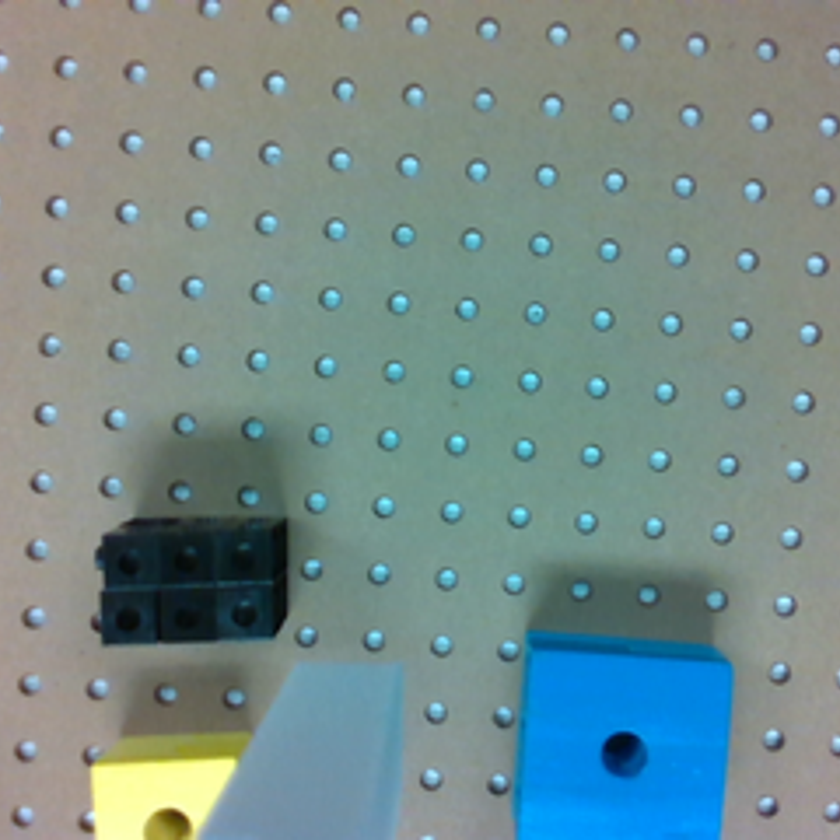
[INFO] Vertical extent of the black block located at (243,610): 0.039 meters.
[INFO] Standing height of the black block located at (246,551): 0.038 meters.
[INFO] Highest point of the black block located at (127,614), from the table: 0.038 meters.
